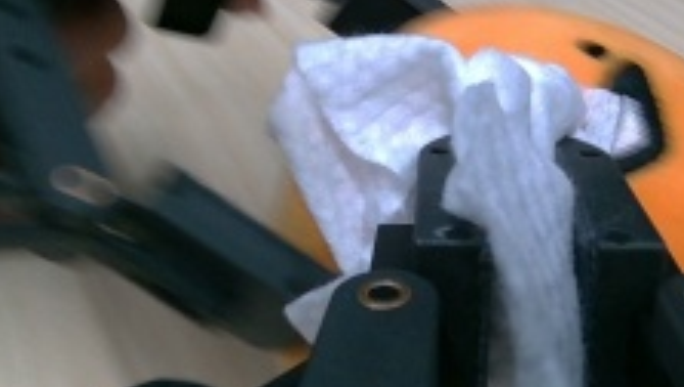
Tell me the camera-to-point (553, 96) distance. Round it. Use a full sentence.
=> The camera is separated from point (553, 96) by 9 centimeters.
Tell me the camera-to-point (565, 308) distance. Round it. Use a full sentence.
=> The camera is separated from point (565, 308) by 8 centimeters.
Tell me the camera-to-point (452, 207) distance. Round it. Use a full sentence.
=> The camera is separated from point (452, 207) by 8 centimeters.
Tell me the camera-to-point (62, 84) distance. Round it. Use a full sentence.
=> The camera is separated from point (62, 84) by 12 centimeters.
